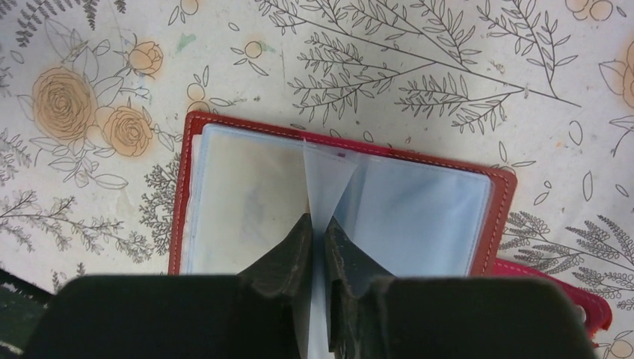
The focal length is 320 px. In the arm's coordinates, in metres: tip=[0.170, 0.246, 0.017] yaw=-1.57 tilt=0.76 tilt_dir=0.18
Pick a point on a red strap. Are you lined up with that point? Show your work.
Red strap: at (502, 267)
Spot straight below the gripper: (318, 223)
Offset right in the picture ≈ 0.086 m
Offset up in the picture ≈ -0.022 m
Picture right, in the arm's axes = (cos(yaw), sin(yaw)) = (cos(-1.57), sin(-1.57)) = (0.001, -1.000)
Picture up, in the arm's axes = (-sin(yaw), cos(yaw)) = (1.000, 0.001)
Move = offset right × picture right + offset up × picture up = 0.086 × (0.001, -1.000) + (-0.022) × (1.000, 0.001) = (-0.022, -0.086) m
Target = tip + move = (0.170, 0.246) + (-0.022, -0.086) = (0.148, 0.160) m
Distance to move = √((-0.022)² + (-0.086)²) = 0.089 m
Lined up (within 0.02 m)? 0.089 ≥ 0.02, so no
